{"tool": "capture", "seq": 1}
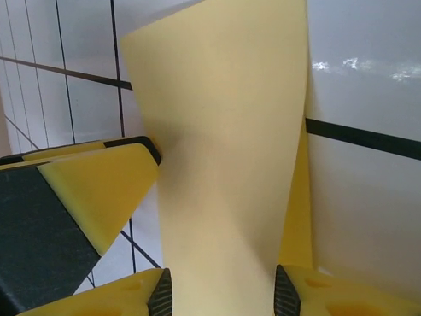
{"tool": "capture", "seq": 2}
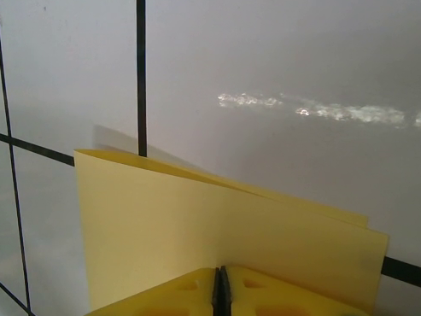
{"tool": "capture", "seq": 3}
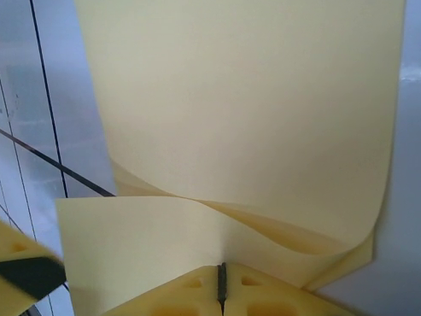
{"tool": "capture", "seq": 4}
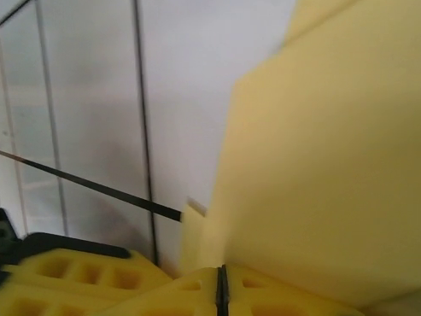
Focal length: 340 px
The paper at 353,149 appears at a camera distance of 6.5cm.
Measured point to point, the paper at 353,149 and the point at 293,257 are 3.0cm apart.
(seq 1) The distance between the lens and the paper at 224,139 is 12.2cm.
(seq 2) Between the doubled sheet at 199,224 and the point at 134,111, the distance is 4.1cm.
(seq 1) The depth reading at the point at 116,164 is 12.0cm.
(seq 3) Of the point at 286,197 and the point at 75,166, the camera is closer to the point at 286,197.
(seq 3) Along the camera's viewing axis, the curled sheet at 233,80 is 7.6cm out.
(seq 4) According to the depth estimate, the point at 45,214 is 23.3cm from the camera.
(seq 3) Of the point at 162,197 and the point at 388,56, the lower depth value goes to the point at 388,56.
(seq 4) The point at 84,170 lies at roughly 16.9cm from the camera.
